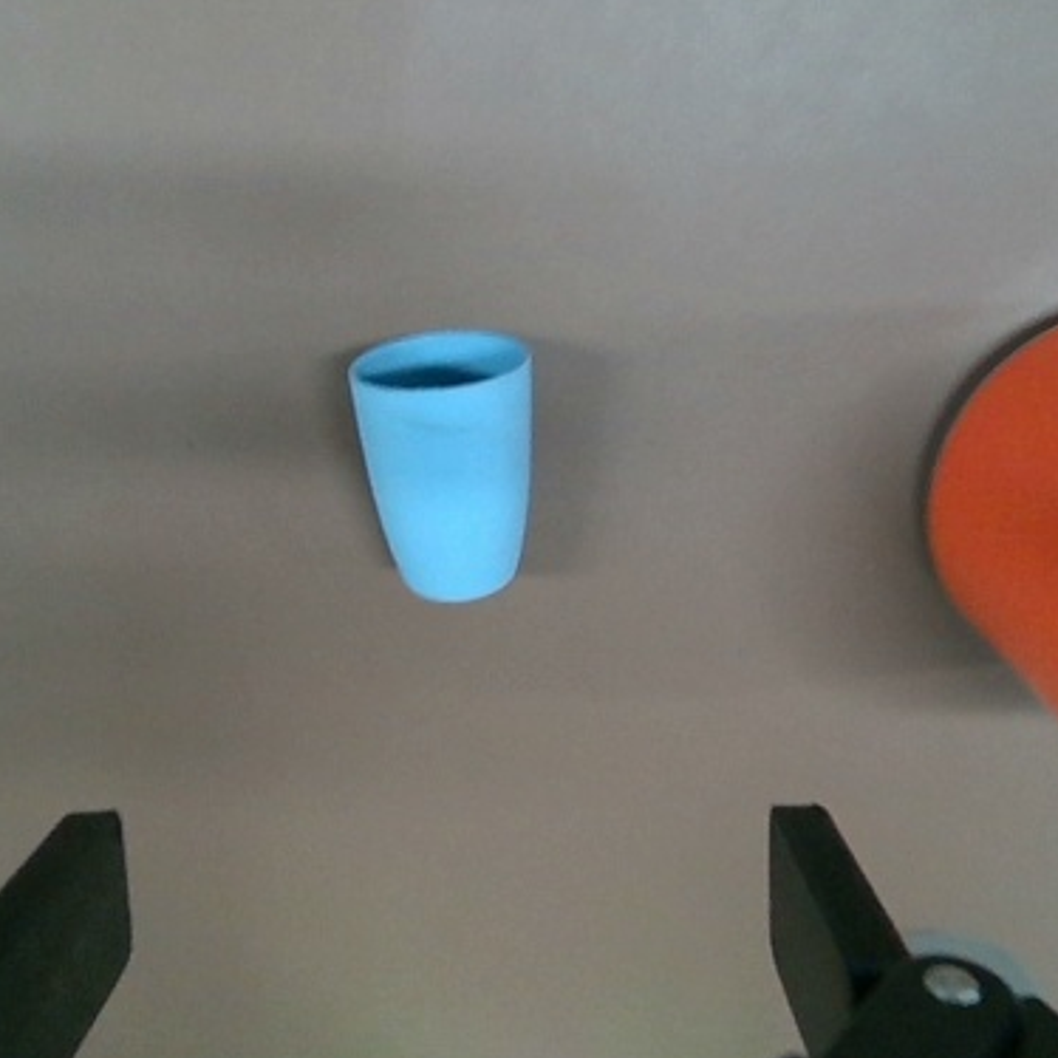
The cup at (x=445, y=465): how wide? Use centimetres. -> It measures about 7.0 cm.
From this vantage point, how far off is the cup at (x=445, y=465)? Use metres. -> 0.451 m, roughly.
